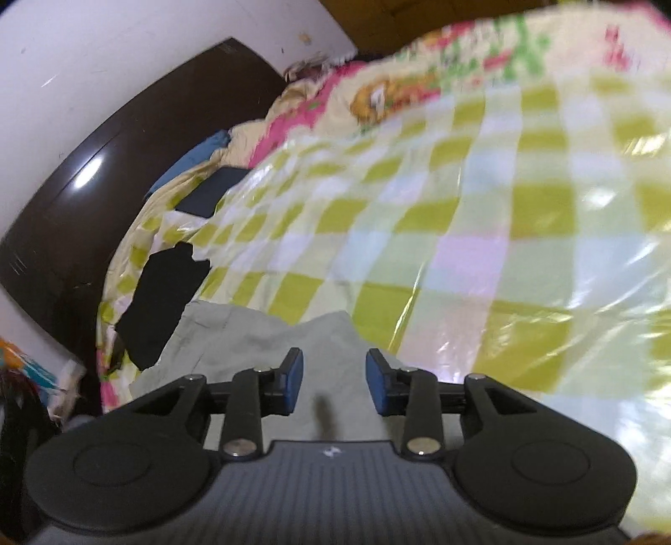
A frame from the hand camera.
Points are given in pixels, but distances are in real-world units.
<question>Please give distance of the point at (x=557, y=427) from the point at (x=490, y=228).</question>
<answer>Estimated: 7.9 inches.</answer>
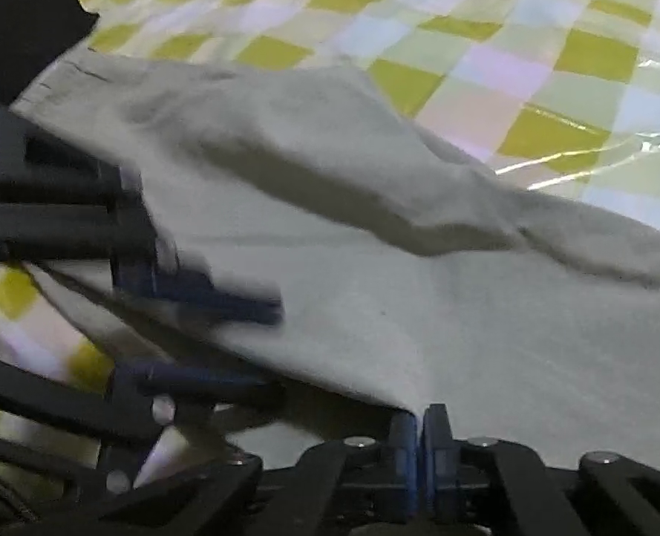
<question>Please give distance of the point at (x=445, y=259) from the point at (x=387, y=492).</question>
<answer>Estimated: 5.9 inches.</answer>
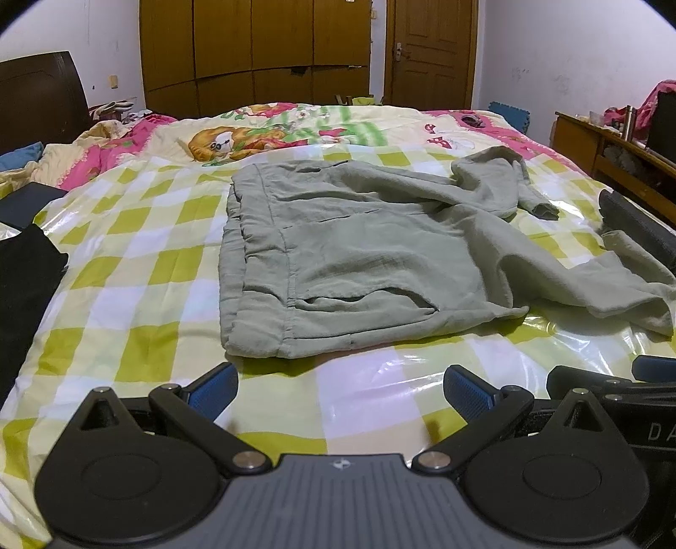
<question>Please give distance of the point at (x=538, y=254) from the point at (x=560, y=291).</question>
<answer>Estimated: 1.8 inches.</answer>
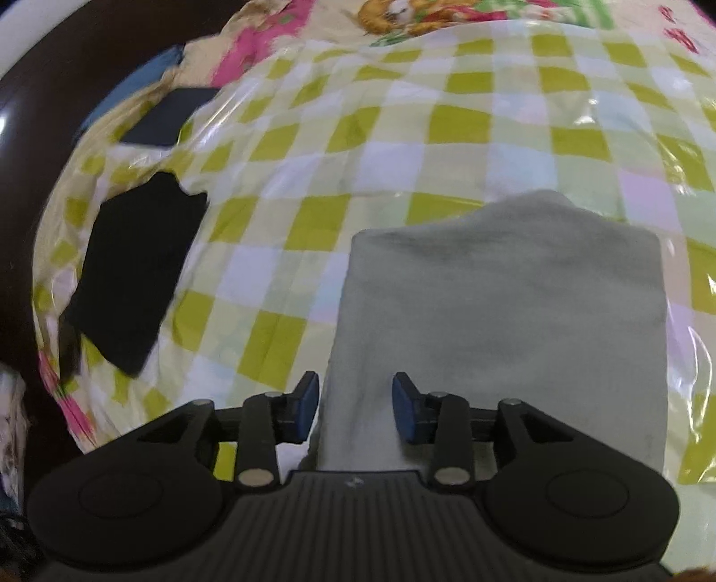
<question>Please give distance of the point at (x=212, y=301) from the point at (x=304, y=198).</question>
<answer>Estimated: 5.3 inches.</answer>
